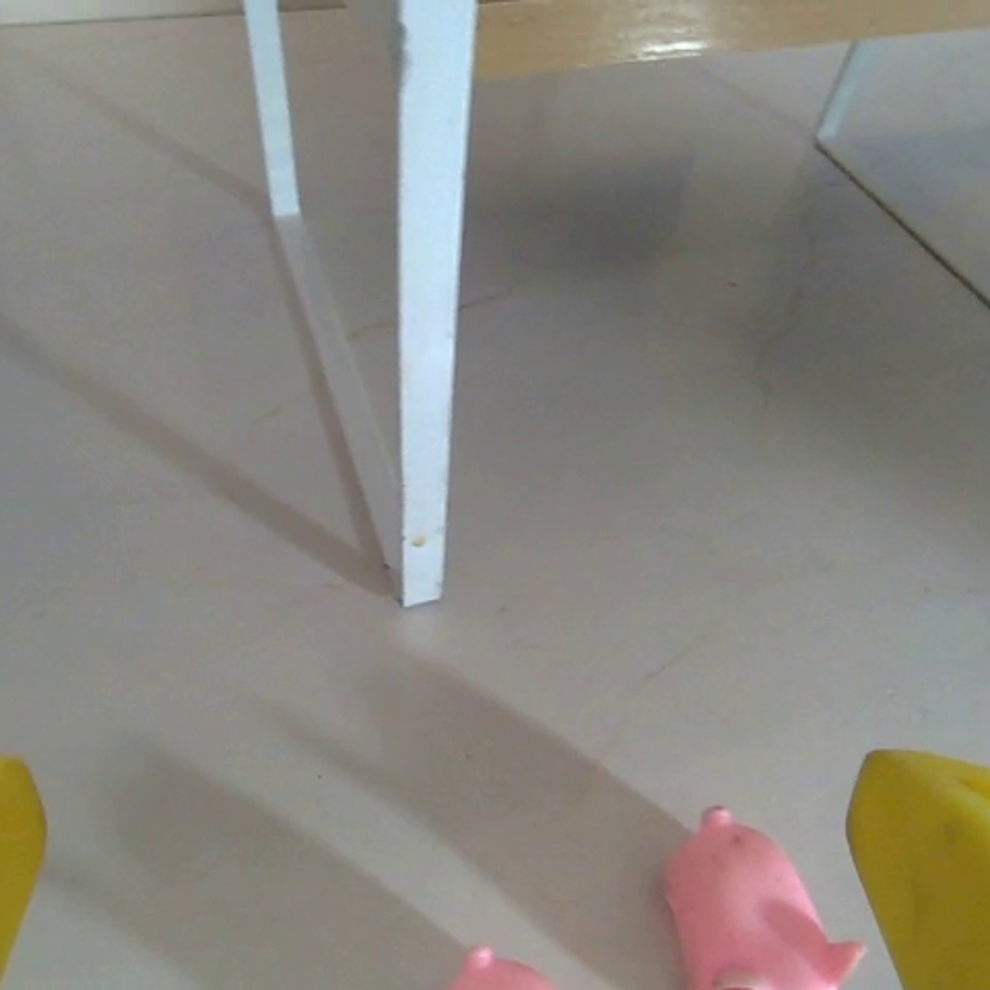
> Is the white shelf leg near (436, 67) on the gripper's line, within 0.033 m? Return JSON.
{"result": false}
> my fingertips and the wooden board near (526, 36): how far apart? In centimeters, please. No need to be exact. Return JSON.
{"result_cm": 11}
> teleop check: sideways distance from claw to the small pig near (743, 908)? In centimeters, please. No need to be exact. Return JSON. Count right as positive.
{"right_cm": 6}
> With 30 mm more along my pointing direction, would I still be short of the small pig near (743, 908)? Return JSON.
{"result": true}
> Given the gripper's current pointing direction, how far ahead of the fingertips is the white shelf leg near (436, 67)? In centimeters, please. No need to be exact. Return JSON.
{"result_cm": 7}
